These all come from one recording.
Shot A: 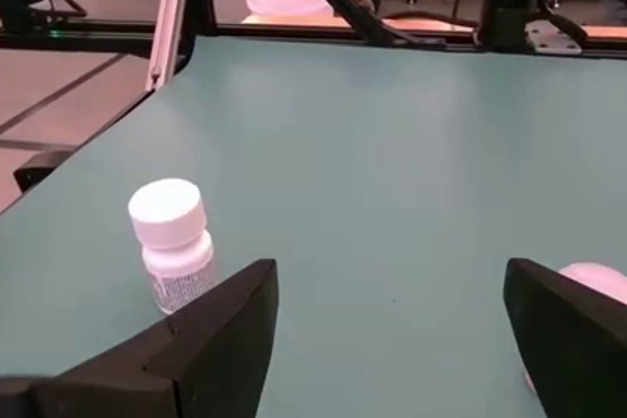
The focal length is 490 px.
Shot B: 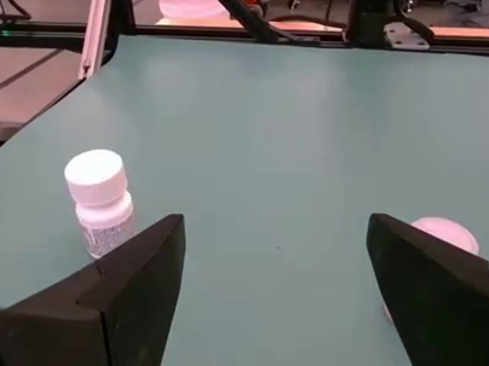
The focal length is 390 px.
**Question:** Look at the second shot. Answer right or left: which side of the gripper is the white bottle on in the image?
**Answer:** left

